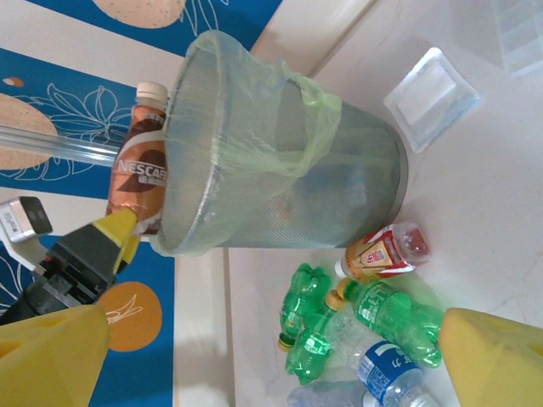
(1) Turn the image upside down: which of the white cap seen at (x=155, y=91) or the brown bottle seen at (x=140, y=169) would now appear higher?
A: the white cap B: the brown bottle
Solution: B
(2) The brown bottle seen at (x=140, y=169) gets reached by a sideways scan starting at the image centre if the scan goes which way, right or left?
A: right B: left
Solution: B
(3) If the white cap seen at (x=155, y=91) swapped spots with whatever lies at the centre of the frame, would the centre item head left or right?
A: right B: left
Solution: B
